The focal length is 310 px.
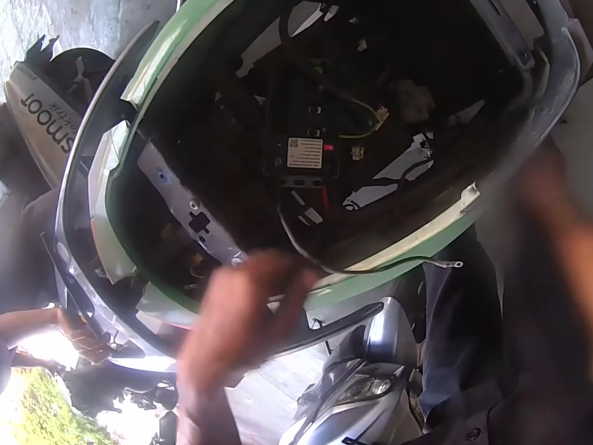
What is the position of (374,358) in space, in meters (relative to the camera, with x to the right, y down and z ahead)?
(0.245, 0.449, 0.937)

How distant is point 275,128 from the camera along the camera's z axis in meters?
0.37

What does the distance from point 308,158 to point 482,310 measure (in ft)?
1.38

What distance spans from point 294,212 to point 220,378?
266mm

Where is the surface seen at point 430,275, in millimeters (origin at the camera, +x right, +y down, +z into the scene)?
(288, 117, 628)

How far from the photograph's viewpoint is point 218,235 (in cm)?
34.5

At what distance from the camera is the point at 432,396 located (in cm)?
42.5

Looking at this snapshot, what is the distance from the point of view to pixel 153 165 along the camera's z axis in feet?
1.06

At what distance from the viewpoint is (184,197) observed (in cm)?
33.2

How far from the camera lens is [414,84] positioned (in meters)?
0.45

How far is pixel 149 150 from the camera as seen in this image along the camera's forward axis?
1.032 ft

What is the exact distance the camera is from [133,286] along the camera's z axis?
1.283ft

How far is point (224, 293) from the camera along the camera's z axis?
227 mm

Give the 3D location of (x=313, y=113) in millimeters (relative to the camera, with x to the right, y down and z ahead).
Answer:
(18, -133, 364)
